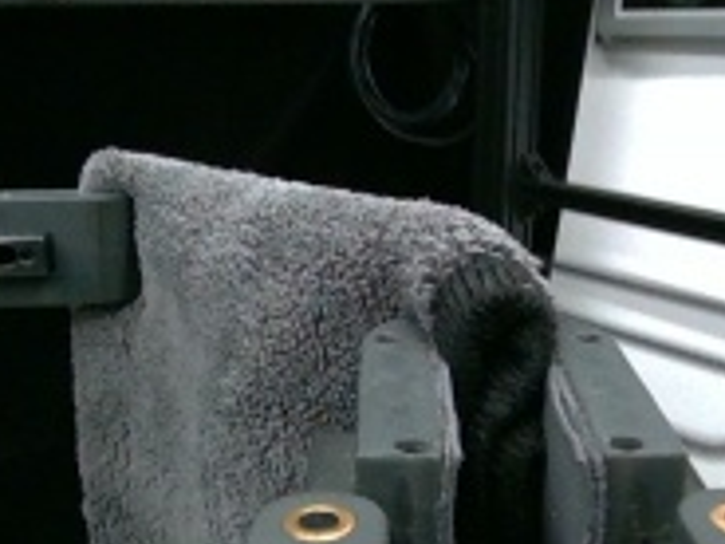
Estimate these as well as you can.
the surface at [340, 514] distance from the surface at [250, 100] (cm): 131.6
depth at the surface at [459, 506] (cm): 9.4
the towel located at [242, 372] depth beyond the surface at [340, 514] (cm): 7.3
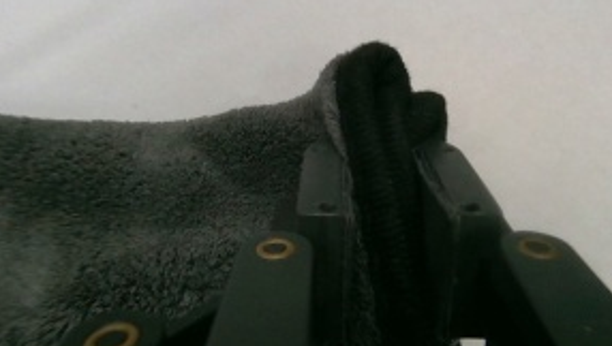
the surface at [7, 152] distance from the dark towel located at [93, 203] (cm): 2.3
depth at the dark towel located at [93, 203] (cm): 10.8
the surface at [542, 167] depth beyond the surface at [446, 295] (cm): 8.0
